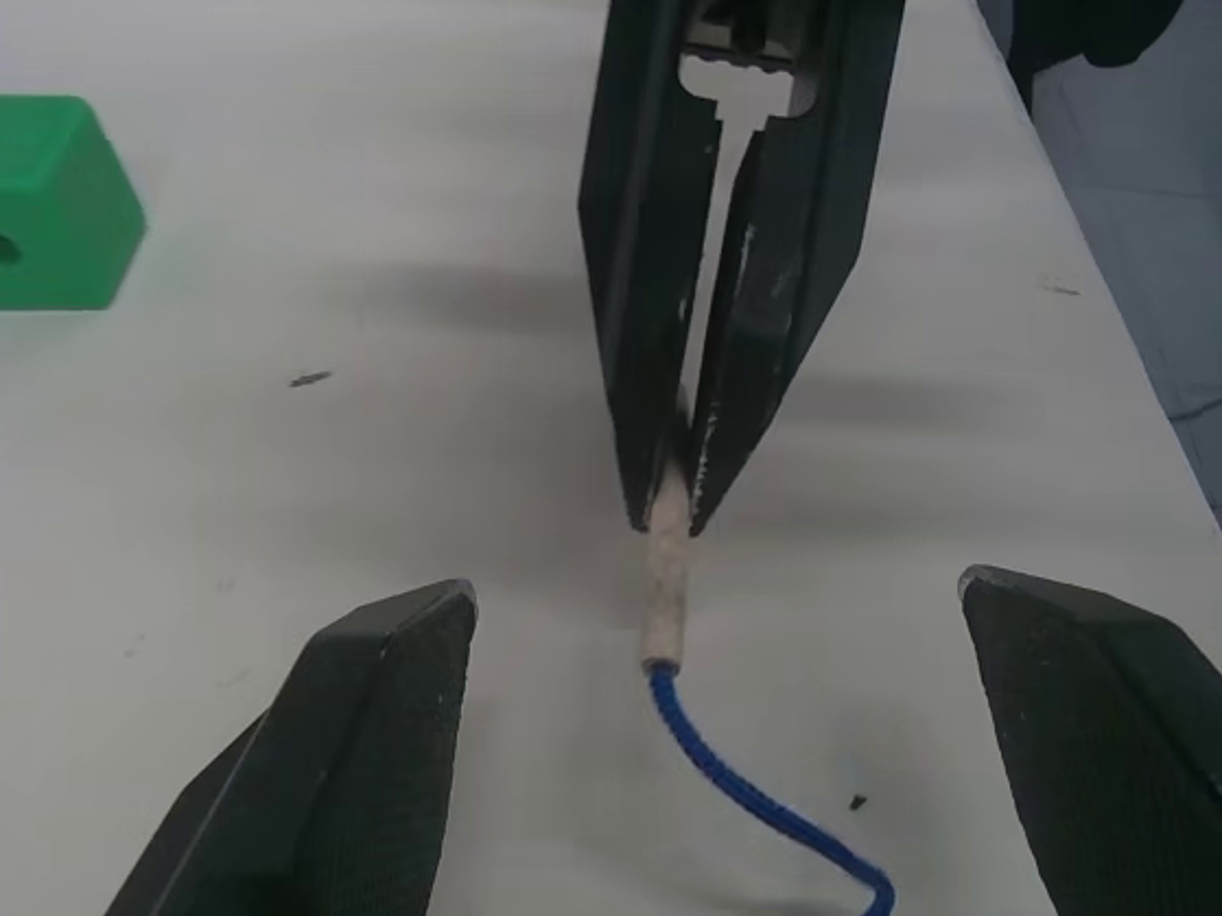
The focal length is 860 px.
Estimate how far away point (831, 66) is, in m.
0.100
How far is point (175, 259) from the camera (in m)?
0.189
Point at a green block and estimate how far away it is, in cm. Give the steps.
Position in the image: (31, 202)
Endpoints: (44, 97), (44, 309)
Size in pixels = 309 - 97 = 212 px
Actual size ≈ 4.0 cm
Distance = focal length · actual size / size in pixels = 860 · 4.0 / 212 = 16.2 cm
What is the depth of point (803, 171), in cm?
10.0
